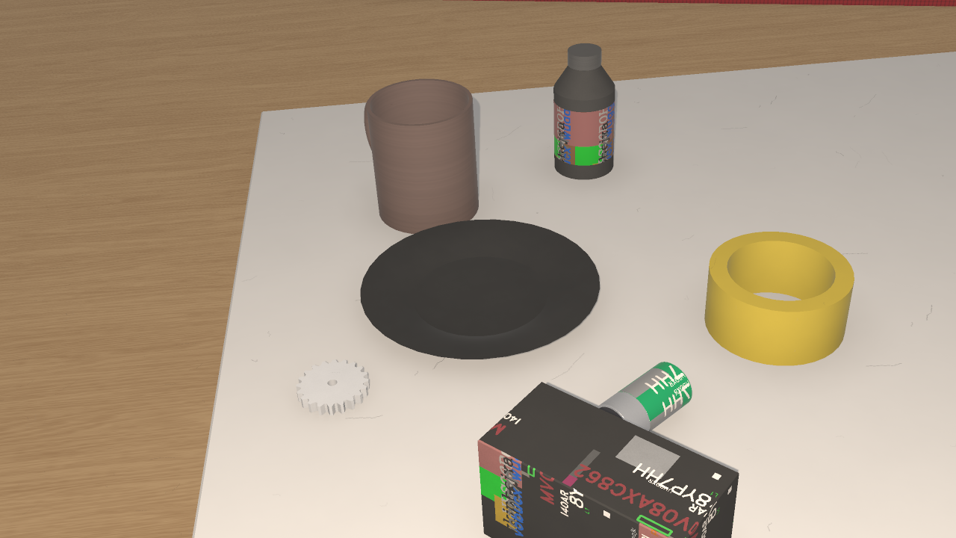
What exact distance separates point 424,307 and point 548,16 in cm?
275.8

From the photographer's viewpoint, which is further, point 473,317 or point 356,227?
point 356,227

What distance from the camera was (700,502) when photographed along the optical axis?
1.848 ft

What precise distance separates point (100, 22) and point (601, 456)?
341.7cm

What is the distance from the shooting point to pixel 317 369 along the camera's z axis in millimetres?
779

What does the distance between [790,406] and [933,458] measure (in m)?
0.094

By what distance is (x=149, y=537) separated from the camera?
1.731 m

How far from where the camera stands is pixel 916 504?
65.7 centimetres

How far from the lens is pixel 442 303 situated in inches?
33.20

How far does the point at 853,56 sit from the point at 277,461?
2.762 m

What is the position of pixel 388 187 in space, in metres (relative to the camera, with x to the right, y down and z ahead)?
(-0.077, -0.069, 0.922)

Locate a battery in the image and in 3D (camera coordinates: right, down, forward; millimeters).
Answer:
(651, 397), at (113, 83, 703)

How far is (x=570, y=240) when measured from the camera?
915mm

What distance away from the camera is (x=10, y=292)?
232.2cm

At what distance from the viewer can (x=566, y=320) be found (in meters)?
0.802

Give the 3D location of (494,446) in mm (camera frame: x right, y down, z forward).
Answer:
(9, 99, 605)

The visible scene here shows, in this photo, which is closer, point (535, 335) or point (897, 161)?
point (535, 335)

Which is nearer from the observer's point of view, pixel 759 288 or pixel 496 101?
pixel 759 288
